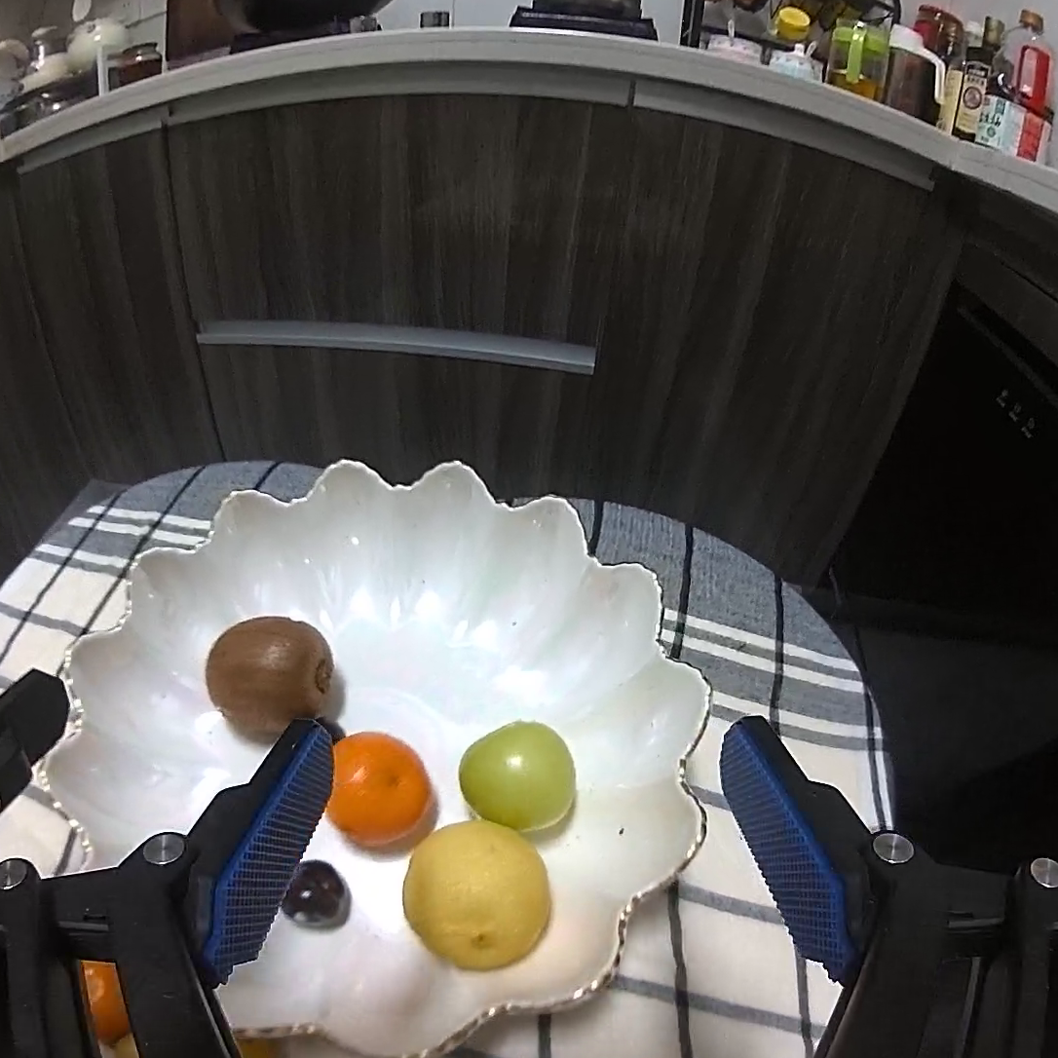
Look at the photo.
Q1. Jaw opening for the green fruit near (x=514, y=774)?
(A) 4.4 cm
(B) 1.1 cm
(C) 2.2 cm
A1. A

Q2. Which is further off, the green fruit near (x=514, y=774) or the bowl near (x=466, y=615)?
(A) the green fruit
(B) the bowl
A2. B

